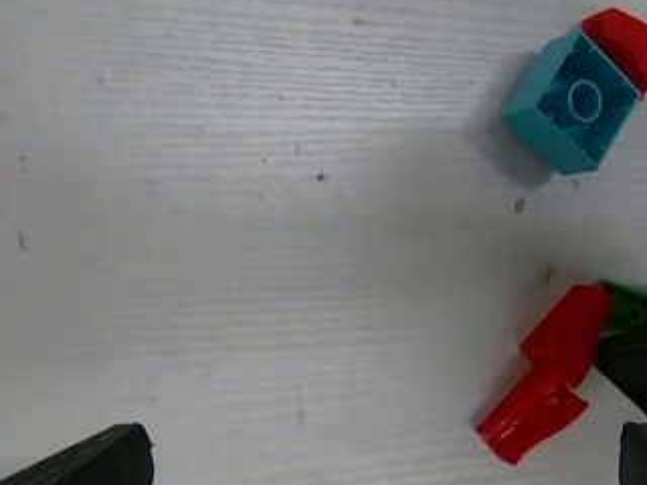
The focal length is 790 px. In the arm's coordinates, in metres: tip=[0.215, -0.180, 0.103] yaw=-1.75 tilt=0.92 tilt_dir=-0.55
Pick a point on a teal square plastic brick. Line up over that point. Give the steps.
Teal square plastic brick: pixel (569, 110)
Going straight down, the gripper lands at: (253, 395)
Offset right in the picture ~ 0.096 m
Offset up in the picture ~ 0.088 m
Picture right, in the arm's axes = (cos(yaw), sin(yaw)) = (cos(-1.75), sin(-1.75)) = (-0.178, -0.984)
Picture up, in the arm's axes = (-sin(yaw), cos(yaw)) = (0.984, -0.178)
Move = offset right * picture right + offset up * picture up = 0.096 * (-0.178, -0.984) + 0.088 * (0.984, -0.178) = (0.070, -0.110) m
Target = tip + move = (0.215, -0.180) + (0.070, -0.110) = (0.285, -0.290) m
Length of the move = sqrt(0.070**2 + (-0.110)**2) = 0.130 m
Already lined up (within 0.02 m)? 0.130 >= 0.02, so no
